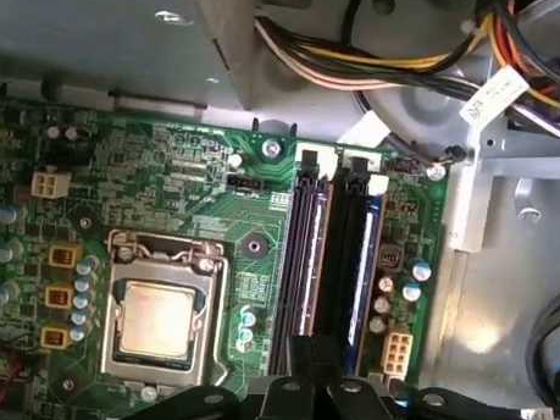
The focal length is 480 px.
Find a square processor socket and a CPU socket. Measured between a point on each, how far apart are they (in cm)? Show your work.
Square processor socket: pixel (154, 329), depth: about 21.0 cm
CPU socket: pixel (167, 288), depth: about 21.0 cm
Offset across the image: about 1.9 cm
Depth offset = 21.0 - 21.0 = 0.0 cm
Distance = sqrt(offset across the image^2 + depth offset^2) = sqrt(1.9^2 + 0.0^2) = 1.9 cm
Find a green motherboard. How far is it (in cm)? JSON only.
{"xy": [110, 252], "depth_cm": 20.9}
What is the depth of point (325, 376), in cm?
12.7
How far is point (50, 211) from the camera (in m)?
0.211
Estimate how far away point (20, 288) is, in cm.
21.4
